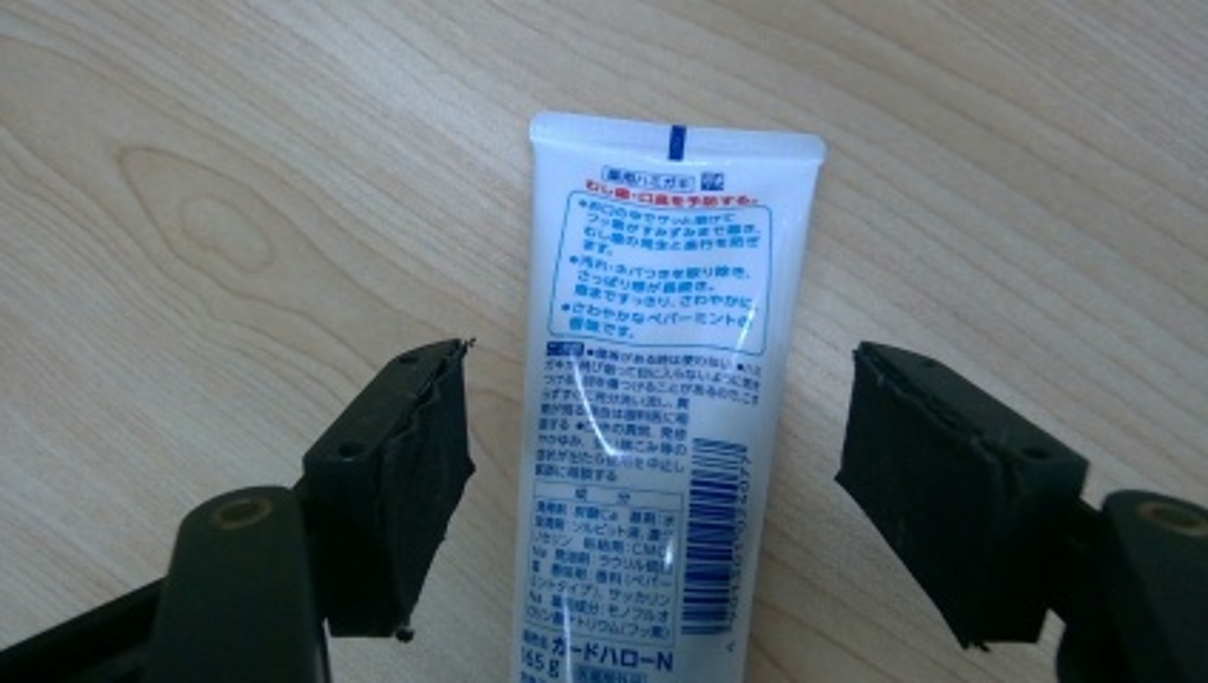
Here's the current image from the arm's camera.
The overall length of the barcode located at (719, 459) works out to 33mm.
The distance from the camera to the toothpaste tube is 127mm.
